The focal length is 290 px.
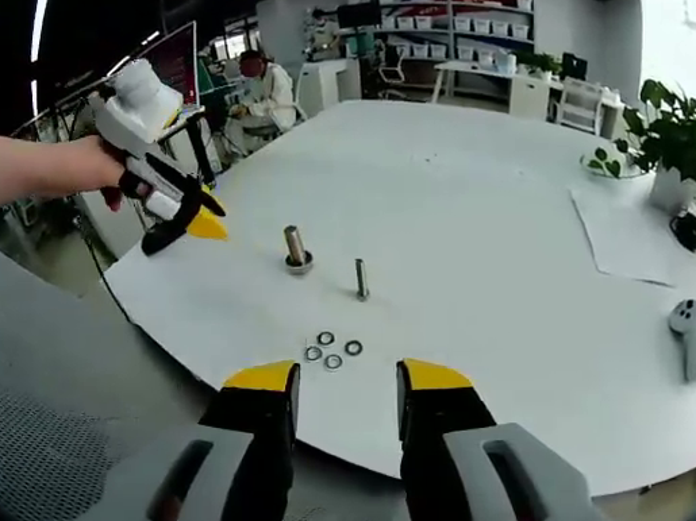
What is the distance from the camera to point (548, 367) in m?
0.24

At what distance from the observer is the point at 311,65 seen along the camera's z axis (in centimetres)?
312.8

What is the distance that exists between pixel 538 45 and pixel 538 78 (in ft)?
7.74

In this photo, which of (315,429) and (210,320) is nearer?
(315,429)

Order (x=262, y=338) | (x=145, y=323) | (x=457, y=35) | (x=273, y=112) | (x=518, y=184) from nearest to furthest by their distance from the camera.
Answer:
(x=262, y=338)
(x=145, y=323)
(x=518, y=184)
(x=273, y=112)
(x=457, y=35)

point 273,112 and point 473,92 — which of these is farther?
point 473,92

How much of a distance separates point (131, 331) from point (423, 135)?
0.82 m

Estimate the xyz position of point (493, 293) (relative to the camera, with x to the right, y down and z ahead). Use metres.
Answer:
(0.184, 0.045, 0.325)

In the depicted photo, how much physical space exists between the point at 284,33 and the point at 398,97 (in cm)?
277.4

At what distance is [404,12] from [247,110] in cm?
432.1

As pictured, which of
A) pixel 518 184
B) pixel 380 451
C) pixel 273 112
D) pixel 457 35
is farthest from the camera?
pixel 457 35

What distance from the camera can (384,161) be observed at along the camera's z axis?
623mm

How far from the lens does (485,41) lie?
352.9 centimetres

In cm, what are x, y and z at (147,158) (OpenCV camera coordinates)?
(-19.4, -9.5, 21.3)

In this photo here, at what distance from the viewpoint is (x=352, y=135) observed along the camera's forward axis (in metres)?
0.77

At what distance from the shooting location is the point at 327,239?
0.44 metres

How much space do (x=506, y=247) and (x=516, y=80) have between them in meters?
2.83

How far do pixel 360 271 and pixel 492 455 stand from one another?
265 millimetres

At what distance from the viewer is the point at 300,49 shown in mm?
4241

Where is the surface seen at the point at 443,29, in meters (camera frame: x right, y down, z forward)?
(1.851, -4.207, 3.731)

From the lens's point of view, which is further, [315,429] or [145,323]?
[145,323]

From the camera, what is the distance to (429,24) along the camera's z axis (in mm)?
3798

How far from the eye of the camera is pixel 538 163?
0.57 meters
